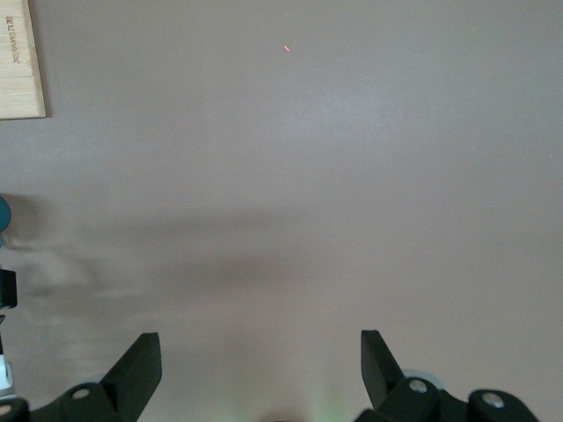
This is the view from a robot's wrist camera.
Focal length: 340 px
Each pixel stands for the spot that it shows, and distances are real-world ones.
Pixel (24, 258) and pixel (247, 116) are 484 mm apart.
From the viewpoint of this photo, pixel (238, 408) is 660 mm away.
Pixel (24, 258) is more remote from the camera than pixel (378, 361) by 497 mm.
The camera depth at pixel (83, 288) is 626 mm.
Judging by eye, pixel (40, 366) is 652 mm from the camera.
